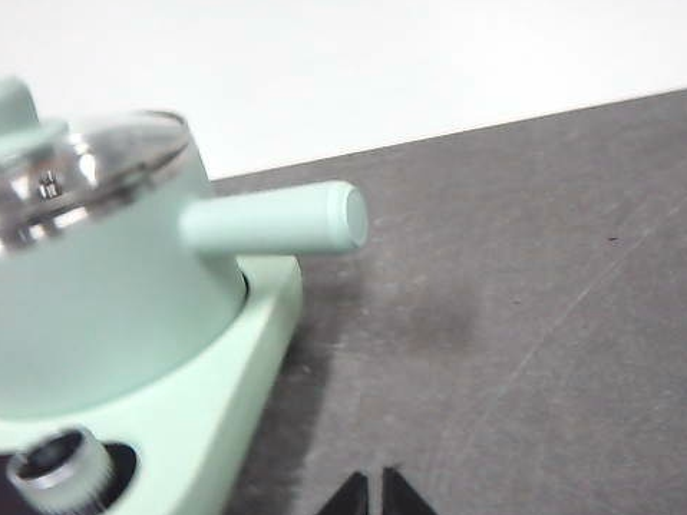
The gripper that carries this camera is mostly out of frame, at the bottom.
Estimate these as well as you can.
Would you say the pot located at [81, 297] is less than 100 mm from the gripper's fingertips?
no
